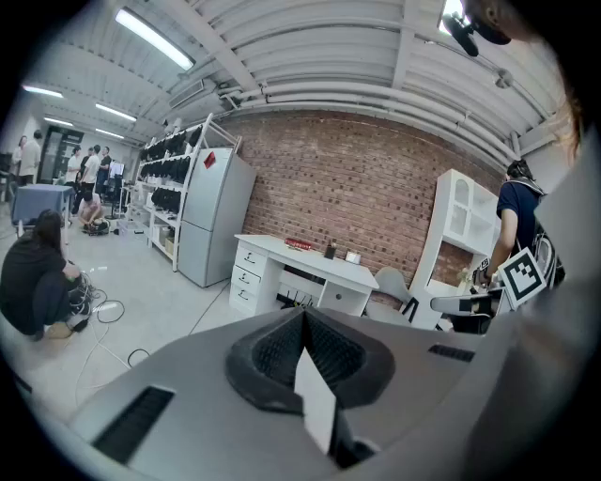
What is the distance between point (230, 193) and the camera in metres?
1.376

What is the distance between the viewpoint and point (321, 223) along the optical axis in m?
1.547

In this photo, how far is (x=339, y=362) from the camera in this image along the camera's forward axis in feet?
0.207

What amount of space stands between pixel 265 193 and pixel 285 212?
1.275 ft

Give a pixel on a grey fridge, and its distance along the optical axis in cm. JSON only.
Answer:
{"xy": [214, 222], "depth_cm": 128.9}

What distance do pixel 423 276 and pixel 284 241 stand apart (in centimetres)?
150.2

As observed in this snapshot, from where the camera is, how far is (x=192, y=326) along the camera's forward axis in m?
0.862

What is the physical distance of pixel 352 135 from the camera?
4.609 feet

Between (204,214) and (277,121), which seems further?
(277,121)

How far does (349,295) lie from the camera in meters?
1.079

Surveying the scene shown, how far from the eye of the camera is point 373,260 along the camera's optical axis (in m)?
1.401

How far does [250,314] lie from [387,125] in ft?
8.484

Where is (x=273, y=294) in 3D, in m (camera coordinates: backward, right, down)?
(-1.504, -0.303, 0.620)

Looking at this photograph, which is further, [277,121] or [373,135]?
[277,121]

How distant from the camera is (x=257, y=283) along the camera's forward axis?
115.2 centimetres

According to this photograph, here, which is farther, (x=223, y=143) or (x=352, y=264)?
(x=223, y=143)

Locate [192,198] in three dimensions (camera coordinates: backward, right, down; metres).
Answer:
(-1.306, -1.184, -0.443)

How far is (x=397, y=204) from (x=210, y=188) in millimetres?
1934
